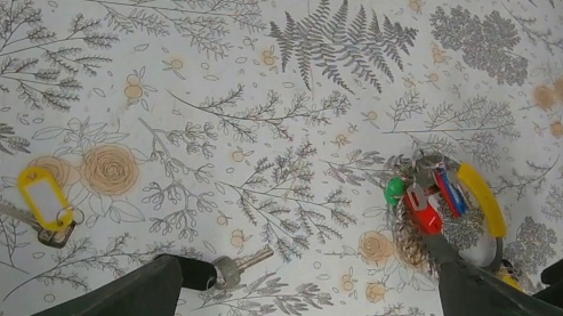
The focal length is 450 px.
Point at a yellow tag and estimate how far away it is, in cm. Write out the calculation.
Position in the image: (50, 208)
Edge pixels: (27, 168), (63, 228)
Size in the image = sqrt((63 - 27)**2 + (228 - 168)**2) = 70 px
True size ~ 5.0 cm
Depth = focal length * true size / size in the image = 450 * 5.0 / 70 = 32.1 cm
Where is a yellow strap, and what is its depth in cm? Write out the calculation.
Position in the image: (467, 173)
Edge pixels: (462, 163), (504, 236)
Size in the image = sqrt((504 - 462)**2 + (236 - 163)**2) = 84 px
True size ~ 8.2 cm
Depth = focal length * true size / size in the image = 450 * 8.2 / 84 = 43.9 cm
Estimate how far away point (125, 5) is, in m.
0.35
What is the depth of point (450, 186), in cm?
41.2
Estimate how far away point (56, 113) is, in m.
0.32
